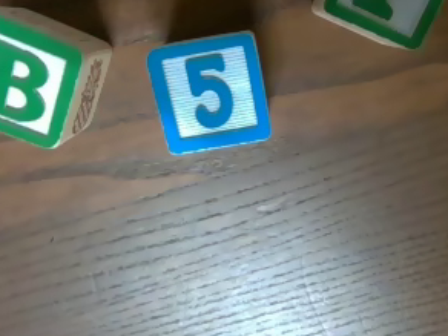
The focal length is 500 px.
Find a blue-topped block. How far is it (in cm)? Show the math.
Location: (204, 71)
Endpoints: (200, 40), (218, 148)
Size in pixels = √((218 − 200)² + (148 − 40)²) = 109 px
Actual size ≈ 2.9 cm
Depth = focal length × actual size ÷ size in pixels = 500 × 2.9 ÷ 109 = 13.3 cm
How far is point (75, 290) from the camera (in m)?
0.19
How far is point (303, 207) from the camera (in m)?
0.18
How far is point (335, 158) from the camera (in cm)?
17.9
